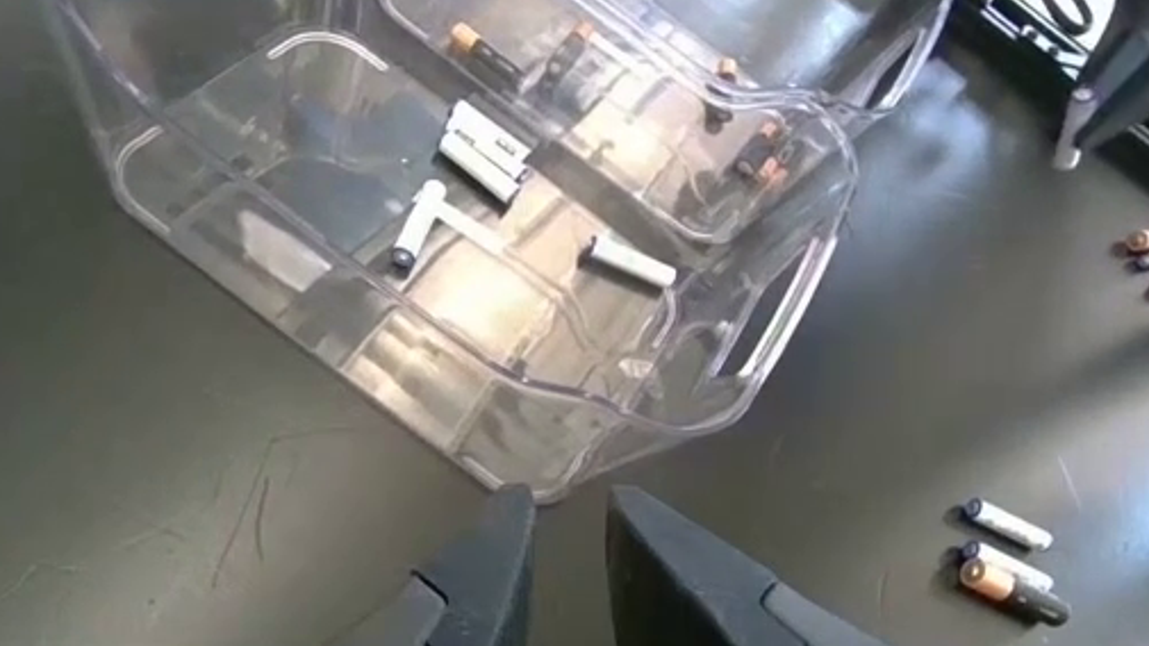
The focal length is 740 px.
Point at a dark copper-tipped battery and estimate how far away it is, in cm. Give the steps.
Position in the image: (1022, 601)
Edges: (961, 567), (1066, 622)
Apparent size = √((1066 − 961)² + (622 − 567)²) = 119 px
True size ≈ 5.2 cm
Distance = focal length × true size ÷ apparent size = 740 × 5.2 ÷ 119 = 32.3 cm
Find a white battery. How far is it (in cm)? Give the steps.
Position in the image: (613, 253)
Edges: (592, 243), (673, 283)
Apparent size = √((673 − 592)² + (283 − 243)²) = 90 px
True size ≈ 4.3 cm
Distance = focal length × true size ÷ apparent size = 740 × 4.3 ÷ 90 = 35.4 cm
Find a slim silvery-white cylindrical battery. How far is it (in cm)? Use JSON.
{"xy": [419, 219], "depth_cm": 31.8}
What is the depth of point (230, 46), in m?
0.316
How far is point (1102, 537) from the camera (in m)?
0.367
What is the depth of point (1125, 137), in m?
0.533
